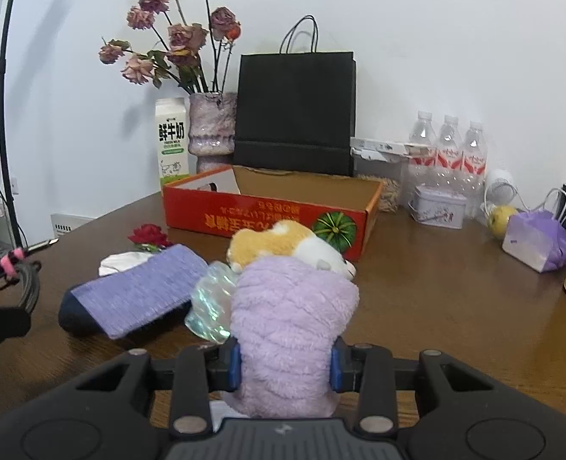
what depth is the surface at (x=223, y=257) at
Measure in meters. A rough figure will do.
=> About 0.41 m.
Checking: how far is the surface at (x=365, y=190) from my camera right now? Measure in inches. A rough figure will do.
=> About 23 in.
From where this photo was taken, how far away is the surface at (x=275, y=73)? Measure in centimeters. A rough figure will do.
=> About 61 cm.
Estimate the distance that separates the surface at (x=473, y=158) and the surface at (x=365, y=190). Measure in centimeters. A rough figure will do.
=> About 27 cm.
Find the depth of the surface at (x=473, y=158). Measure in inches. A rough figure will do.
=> About 23 in.
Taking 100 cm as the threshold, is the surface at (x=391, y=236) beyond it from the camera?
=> Nope.
